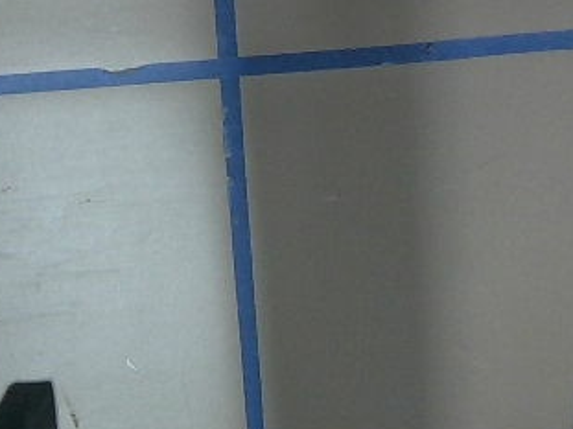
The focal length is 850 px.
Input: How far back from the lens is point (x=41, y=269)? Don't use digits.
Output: four hundred forty-six millimetres
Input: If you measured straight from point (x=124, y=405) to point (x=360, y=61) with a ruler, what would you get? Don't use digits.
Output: two hundred twenty-seven millimetres
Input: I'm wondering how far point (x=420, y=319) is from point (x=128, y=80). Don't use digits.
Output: two hundred one millimetres
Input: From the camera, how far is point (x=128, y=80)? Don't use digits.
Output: four hundred twenty-one millimetres
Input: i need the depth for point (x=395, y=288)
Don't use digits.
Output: four hundred sixty-one millimetres
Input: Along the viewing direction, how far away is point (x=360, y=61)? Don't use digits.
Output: four hundred twenty-nine millimetres
